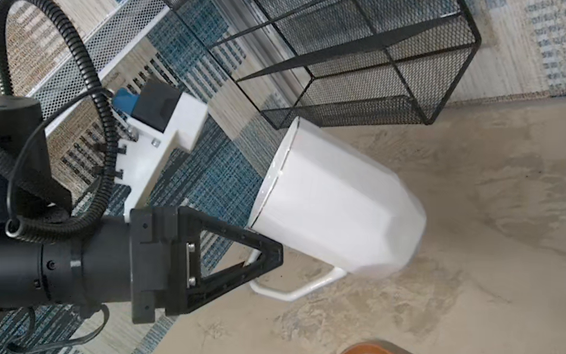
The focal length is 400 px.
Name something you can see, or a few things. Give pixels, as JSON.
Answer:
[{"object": "handle", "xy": [318, 285]}]

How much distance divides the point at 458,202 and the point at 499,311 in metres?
0.14

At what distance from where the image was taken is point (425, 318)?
1.313 ft

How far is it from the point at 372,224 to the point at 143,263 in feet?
0.49

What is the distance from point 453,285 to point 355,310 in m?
0.11

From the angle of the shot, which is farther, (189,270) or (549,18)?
(549,18)

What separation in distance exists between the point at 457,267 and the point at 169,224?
30.8 centimetres

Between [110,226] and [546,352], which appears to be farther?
[546,352]

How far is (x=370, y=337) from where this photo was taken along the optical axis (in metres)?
0.42

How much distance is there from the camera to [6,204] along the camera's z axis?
215mm

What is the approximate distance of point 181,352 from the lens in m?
0.60

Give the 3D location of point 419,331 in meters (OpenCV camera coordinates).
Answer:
(0.130, 0.142, 0.395)

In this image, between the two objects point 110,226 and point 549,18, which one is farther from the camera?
point 549,18

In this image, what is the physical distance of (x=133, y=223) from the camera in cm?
23.5

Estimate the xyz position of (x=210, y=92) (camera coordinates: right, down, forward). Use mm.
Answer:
(-144, -147, 778)

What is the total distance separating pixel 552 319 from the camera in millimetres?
335

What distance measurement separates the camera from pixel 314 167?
26.4 cm

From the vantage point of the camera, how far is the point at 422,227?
0.28 m
